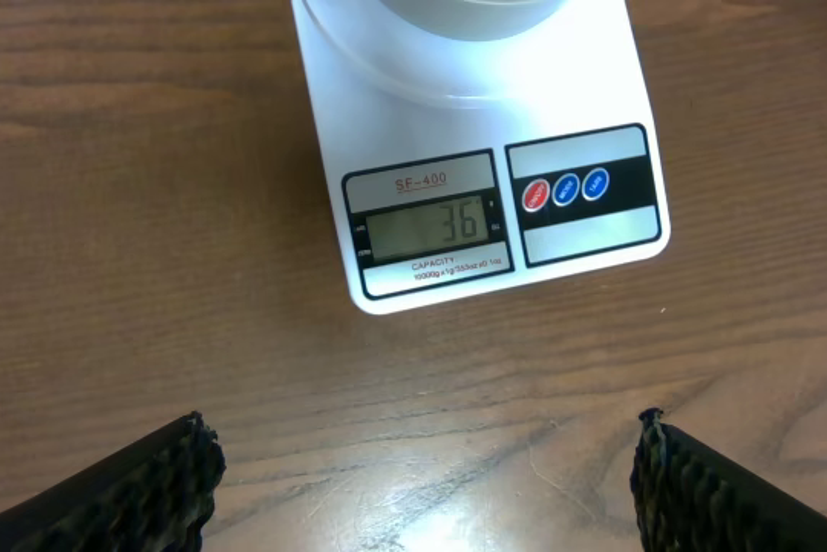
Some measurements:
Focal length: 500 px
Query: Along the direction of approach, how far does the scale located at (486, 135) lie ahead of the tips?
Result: 6.0 inches from the fingertips.
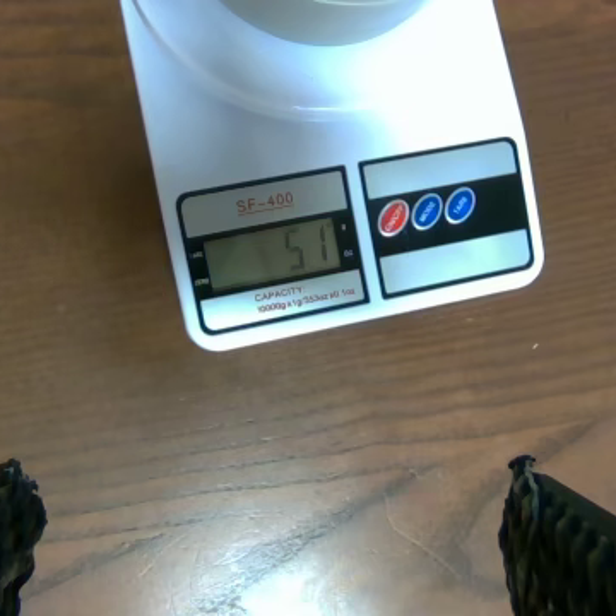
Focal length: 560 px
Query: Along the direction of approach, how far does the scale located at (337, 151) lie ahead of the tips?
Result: 6.0 inches from the fingertips.
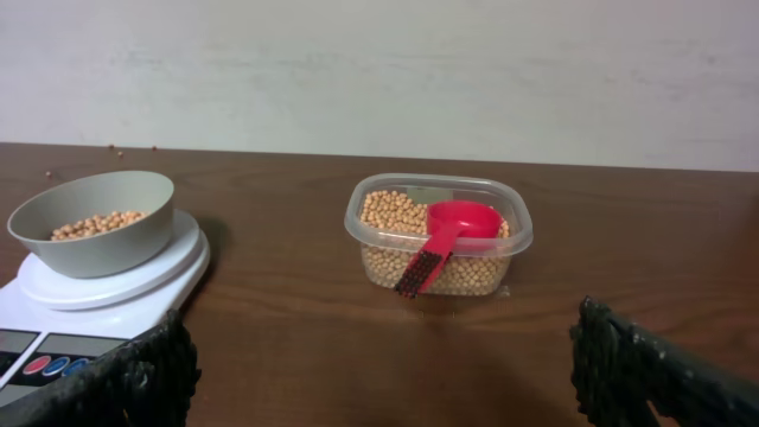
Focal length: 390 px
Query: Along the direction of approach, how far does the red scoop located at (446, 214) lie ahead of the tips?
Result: 10.1 inches from the fingertips.
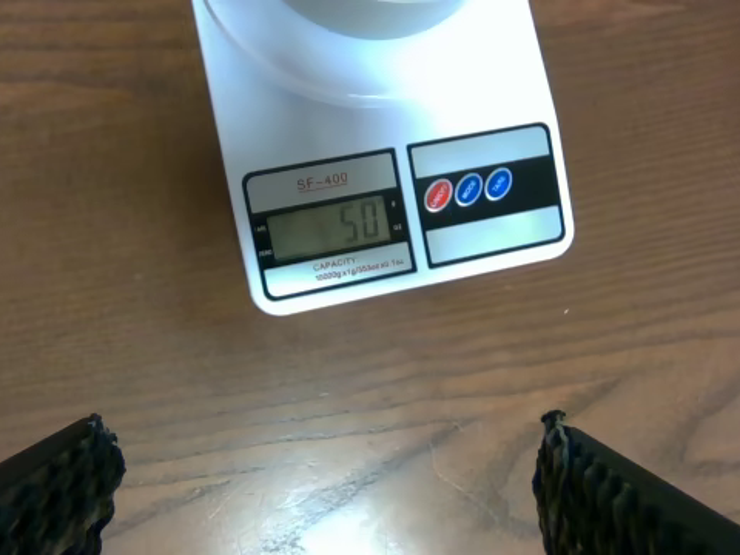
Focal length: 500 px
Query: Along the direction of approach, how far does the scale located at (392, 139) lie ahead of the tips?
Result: 6.0 inches from the fingertips.
